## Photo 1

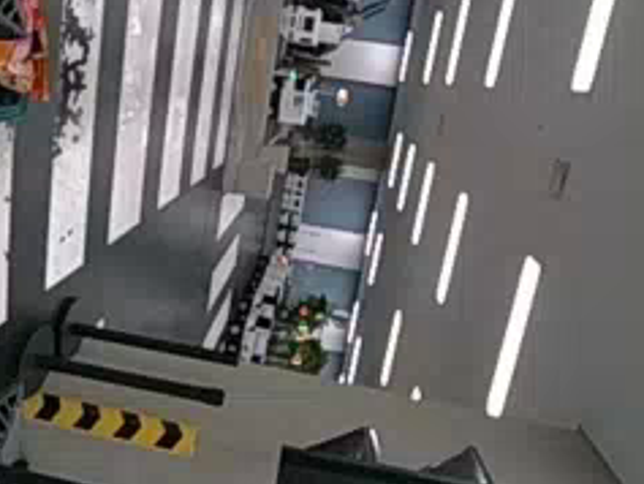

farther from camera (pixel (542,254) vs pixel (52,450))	pixel (542,254)
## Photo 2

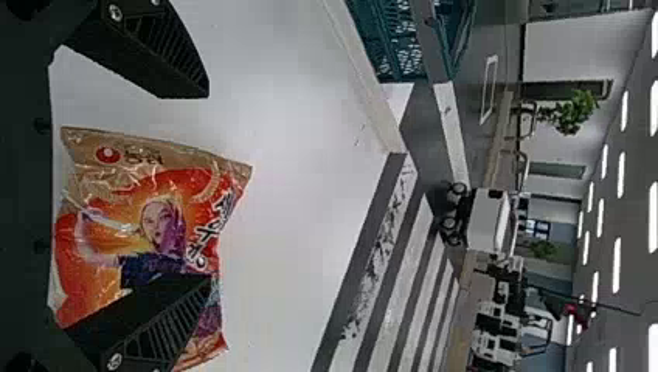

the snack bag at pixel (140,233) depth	0.26 meters
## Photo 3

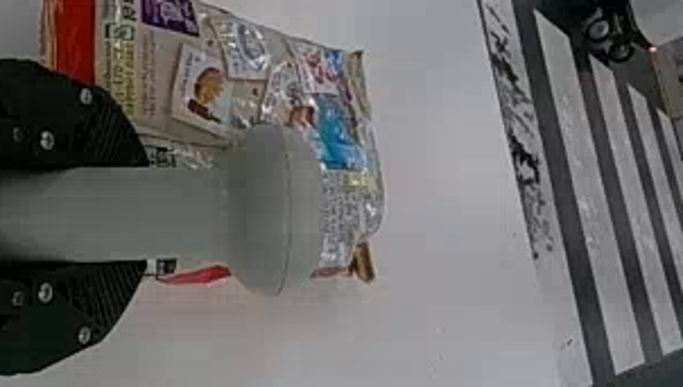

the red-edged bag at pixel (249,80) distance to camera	0.26 meters
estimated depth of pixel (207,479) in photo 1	2.55 meters
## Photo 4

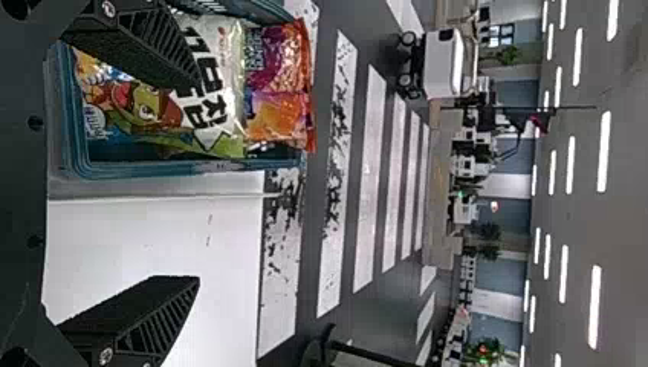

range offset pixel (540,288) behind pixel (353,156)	6.43 meters
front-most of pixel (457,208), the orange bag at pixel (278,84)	the orange bag at pixel (278,84)
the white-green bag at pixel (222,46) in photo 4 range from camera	0.37 meters
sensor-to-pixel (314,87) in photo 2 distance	0.50 meters
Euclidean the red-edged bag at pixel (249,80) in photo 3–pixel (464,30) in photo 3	0.41 meters
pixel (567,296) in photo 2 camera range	5.39 meters
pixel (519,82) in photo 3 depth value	2.80 meters
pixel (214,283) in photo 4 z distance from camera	0.56 meters
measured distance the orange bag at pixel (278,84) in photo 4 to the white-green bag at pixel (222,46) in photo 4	0.08 meters
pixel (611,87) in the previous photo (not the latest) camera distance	4.21 meters
